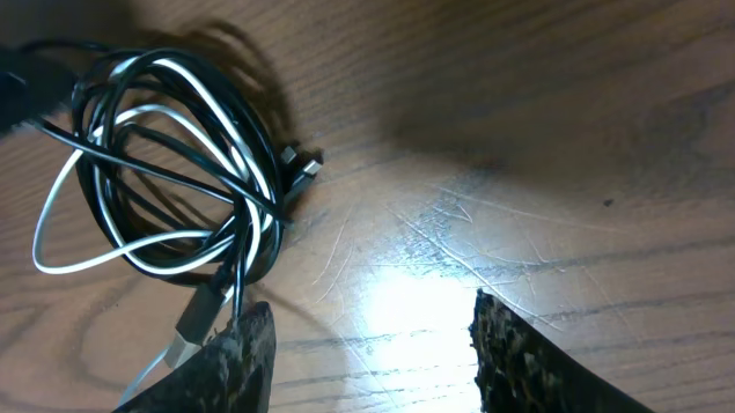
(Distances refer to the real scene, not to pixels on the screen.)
point-to-point distance the spot at (693, 272)–the spot at (589, 363): 5.2 cm
the spot at (200, 381)-the spot at (685, 22) closer to camera: the spot at (200, 381)
the spot at (313, 321) depth: 18.2 cm
the spot at (589, 363) z-depth: 15.3 cm
the spot at (505, 234) depth: 15.2 cm
3D dist the spot at (685, 22) to the spot at (289, 52): 14.4 cm
depth to the spot at (693, 272): 13.8 cm
